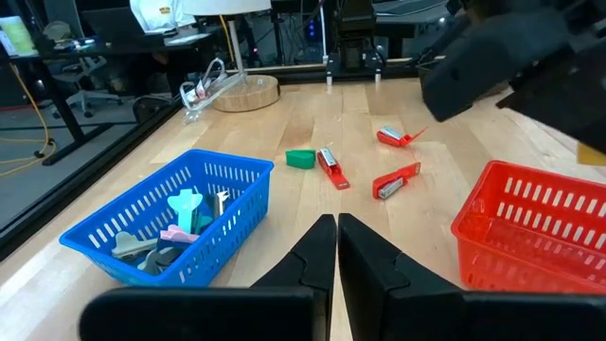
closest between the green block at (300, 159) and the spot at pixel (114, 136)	The green block at (300, 159)
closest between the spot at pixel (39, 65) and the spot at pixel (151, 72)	The spot at pixel (39, 65)
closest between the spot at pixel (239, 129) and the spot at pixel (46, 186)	The spot at pixel (239, 129)
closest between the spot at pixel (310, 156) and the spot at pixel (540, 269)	The spot at pixel (540, 269)
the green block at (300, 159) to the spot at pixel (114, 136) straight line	2.9 metres
